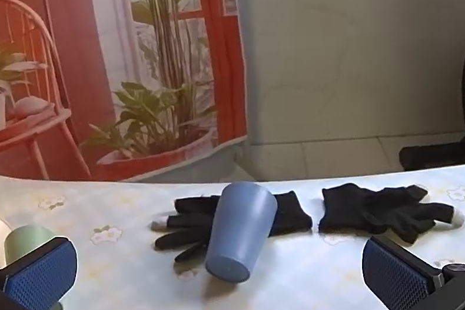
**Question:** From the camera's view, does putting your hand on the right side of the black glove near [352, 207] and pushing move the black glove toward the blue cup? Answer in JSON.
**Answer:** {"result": "yes"}

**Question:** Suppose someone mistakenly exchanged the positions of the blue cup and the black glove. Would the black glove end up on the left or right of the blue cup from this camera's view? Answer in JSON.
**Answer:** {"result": "left"}

